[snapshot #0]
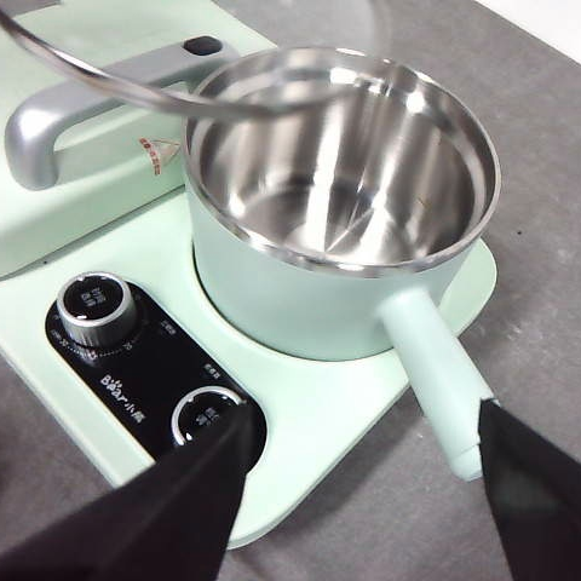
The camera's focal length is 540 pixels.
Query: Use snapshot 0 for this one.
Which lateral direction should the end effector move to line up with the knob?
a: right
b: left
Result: b
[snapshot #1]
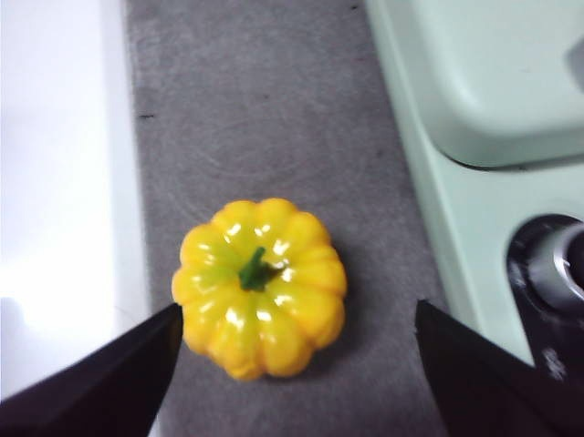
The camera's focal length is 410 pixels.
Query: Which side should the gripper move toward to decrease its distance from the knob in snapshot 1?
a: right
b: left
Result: a
